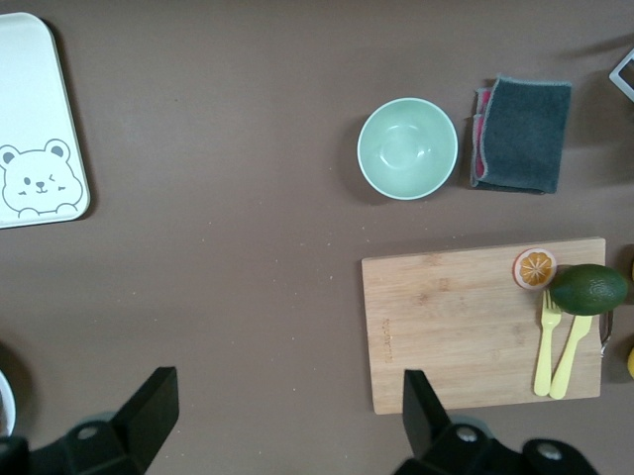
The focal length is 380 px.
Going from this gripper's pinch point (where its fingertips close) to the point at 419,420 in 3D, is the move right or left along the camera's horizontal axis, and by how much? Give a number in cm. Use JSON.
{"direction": "right", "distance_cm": 4.3}

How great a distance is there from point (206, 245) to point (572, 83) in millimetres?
528

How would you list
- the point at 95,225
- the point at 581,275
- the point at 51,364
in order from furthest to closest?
the point at 51,364 → the point at 95,225 → the point at 581,275

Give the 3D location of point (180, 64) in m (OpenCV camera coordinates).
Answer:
(-0.181, -0.228, 0.497)

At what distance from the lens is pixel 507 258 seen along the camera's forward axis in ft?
1.69

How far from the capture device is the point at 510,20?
0.47 meters

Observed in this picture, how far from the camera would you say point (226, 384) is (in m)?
0.58

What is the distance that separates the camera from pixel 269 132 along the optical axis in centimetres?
50.9

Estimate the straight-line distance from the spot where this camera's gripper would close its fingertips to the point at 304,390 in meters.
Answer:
0.45

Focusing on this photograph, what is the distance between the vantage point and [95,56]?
1.635 feet

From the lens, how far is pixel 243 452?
0.60 metres

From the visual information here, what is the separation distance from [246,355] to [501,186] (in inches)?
16.87

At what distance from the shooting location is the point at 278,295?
550 mm

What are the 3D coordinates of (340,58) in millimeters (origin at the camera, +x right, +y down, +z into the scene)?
(27, -232, 490)

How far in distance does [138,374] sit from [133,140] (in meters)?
0.35

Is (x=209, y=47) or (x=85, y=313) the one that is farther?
(x=85, y=313)

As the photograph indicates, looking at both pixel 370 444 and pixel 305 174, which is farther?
pixel 370 444

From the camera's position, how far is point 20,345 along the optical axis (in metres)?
0.58

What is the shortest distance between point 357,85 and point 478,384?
453 mm

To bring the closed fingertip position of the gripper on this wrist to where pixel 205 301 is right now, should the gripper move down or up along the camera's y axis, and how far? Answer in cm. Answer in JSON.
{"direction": "down", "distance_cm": 3.1}

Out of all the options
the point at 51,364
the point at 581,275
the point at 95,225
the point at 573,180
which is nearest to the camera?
the point at 581,275

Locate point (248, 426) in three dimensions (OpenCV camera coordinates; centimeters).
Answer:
(-11.1, 29.0, 59.1)

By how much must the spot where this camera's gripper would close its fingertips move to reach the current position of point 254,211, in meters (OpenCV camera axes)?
(-0.079, -0.098, 0.365)

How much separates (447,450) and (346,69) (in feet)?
1.57

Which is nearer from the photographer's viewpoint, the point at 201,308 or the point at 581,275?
the point at 581,275

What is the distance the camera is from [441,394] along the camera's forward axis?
0.56 m

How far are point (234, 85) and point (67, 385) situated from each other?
1.707ft
